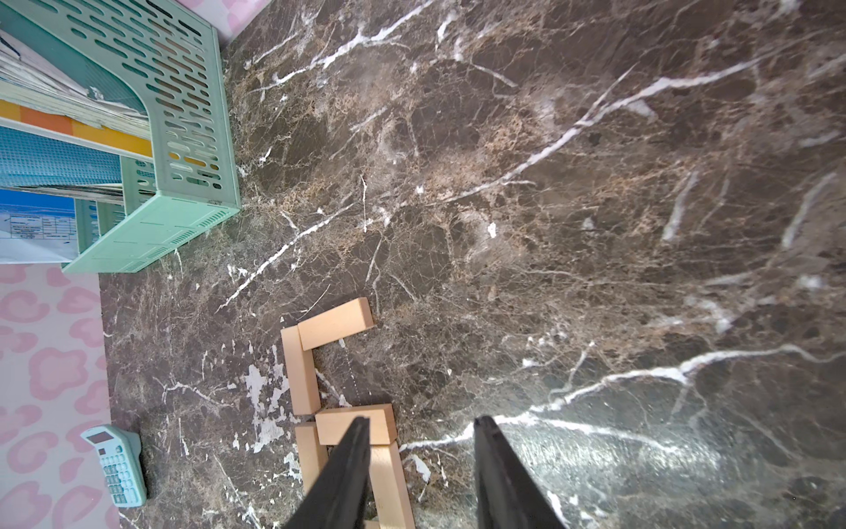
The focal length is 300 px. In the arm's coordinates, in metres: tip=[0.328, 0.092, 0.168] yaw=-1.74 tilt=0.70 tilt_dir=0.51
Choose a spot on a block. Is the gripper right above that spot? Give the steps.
Block: at (345, 320)
Spot straight below the gripper: (514, 347)
Error right in the image ≈ -0.160 m
Error up in the image ≈ 0.011 m
Image right, in the arm's axes = (cos(yaw), sin(yaw)) = (cos(-1.74), sin(-1.74)) = (-0.168, -0.986)
Image up, in the arm's axes = (-sin(yaw), cos(yaw)) = (0.986, -0.168)
Move = error right * image right + error up * image up = -0.160 * (-0.168, -0.986) + 0.011 * (0.986, -0.168) = (0.038, 0.156) m
Goal = tip + move = (0.328, 0.092) + (0.038, 0.156) = (0.366, 0.248) m
Distance to move = sqrt(0.038^2 + 0.156^2) = 0.161 m
Lined up (within 0.02 m)? 0.161 >= 0.02, so no
